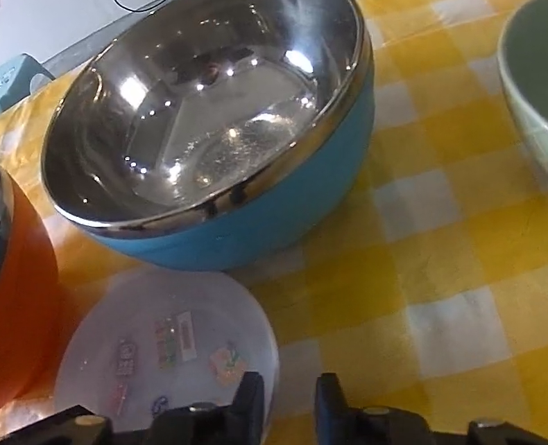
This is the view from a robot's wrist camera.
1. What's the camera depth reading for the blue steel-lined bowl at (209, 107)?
20.2 cm
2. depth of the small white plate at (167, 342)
19.1 cm
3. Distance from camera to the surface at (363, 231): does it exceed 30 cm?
Nope
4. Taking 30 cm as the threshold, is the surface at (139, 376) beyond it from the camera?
Nope
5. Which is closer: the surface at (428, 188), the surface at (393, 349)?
The surface at (393, 349)
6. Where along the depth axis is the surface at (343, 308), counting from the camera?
17.7 cm
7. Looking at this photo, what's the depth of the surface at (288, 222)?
16.0 cm
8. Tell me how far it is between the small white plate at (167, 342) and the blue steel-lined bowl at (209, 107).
9.3 cm
